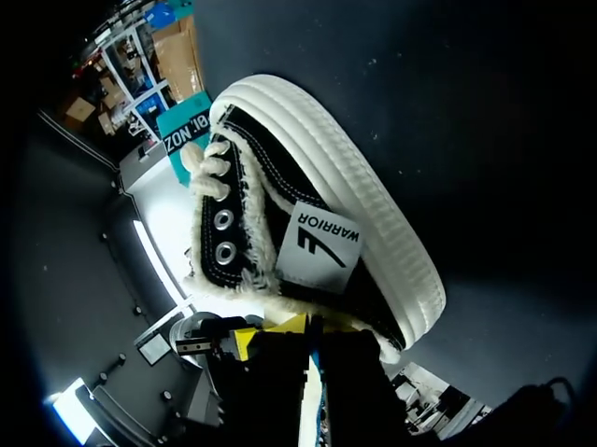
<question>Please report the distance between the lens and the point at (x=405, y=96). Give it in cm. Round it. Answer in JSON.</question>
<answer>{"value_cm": 6}</answer>
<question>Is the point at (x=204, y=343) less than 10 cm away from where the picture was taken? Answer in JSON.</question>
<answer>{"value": false}</answer>
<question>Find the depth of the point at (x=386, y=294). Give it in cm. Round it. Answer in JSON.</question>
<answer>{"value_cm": 9}</answer>
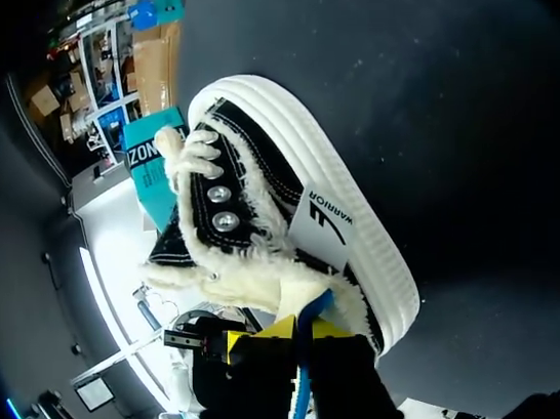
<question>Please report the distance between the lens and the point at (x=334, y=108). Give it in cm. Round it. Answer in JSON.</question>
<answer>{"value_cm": 11}</answer>
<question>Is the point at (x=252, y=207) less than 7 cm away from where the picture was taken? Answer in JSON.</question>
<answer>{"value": false}</answer>
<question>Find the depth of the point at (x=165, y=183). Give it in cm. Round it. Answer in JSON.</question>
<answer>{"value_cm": 37}</answer>
